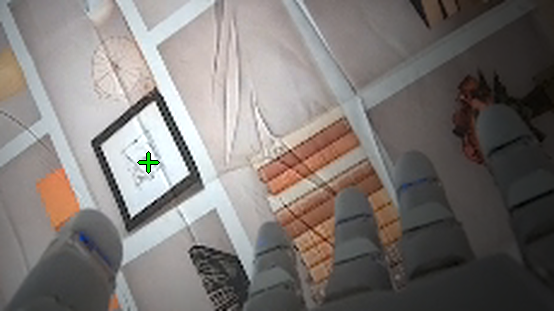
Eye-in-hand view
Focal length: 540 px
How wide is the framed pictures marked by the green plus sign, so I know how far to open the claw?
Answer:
95 mm.
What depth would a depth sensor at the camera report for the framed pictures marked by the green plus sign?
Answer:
569 mm.
